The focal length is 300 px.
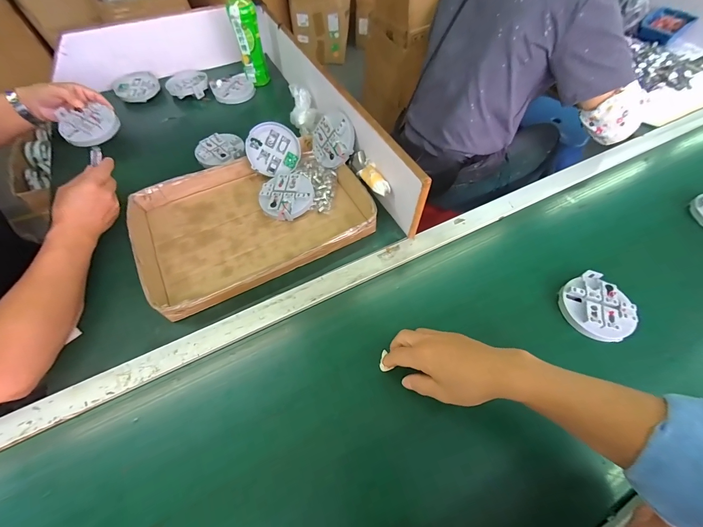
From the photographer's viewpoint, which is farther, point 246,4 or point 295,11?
point 295,11

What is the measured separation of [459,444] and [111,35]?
3.753 feet

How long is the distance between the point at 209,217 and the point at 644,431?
650 mm

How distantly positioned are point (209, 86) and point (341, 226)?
0.570m

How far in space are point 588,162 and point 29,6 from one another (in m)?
2.949

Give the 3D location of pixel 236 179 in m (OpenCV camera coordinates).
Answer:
(-0.234, -0.171, 0.606)

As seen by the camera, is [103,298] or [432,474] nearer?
[432,474]

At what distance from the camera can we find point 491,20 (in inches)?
23.55

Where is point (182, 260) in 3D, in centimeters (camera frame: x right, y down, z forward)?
(-28.8, -0.5, 50.9)

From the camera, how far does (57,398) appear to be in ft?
1.306

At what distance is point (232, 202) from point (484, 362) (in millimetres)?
513

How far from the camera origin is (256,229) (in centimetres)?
54.4

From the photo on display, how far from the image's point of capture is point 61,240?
43.9cm

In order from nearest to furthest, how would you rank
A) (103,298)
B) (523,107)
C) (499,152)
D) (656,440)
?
(656,440), (103,298), (523,107), (499,152)

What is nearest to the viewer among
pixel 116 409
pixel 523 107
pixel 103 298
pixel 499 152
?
pixel 116 409

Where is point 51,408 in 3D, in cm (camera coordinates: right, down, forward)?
(-39.4, 19.0, 39.3)

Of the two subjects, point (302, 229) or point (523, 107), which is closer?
point (302, 229)

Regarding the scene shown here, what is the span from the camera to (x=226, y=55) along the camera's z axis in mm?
843

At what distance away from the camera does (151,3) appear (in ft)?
5.617

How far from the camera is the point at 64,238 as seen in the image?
1.449ft

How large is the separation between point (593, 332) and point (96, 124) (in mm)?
968

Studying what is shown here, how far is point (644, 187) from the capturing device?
66.6 cm

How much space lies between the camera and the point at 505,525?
1.241ft
